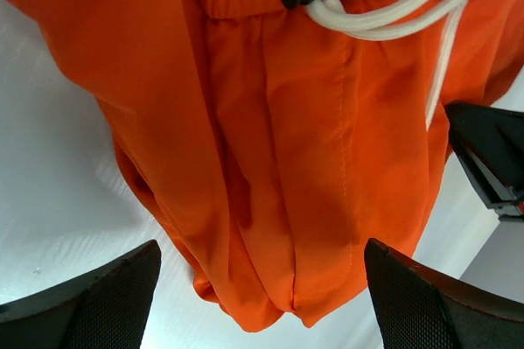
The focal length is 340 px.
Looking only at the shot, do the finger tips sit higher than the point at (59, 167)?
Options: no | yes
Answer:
no
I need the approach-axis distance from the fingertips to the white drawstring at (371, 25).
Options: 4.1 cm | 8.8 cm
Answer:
4.1 cm
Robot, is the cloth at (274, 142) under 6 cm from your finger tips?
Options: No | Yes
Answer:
Yes
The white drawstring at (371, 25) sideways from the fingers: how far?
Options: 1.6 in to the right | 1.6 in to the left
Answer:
1.6 in to the right
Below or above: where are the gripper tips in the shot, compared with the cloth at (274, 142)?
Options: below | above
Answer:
below
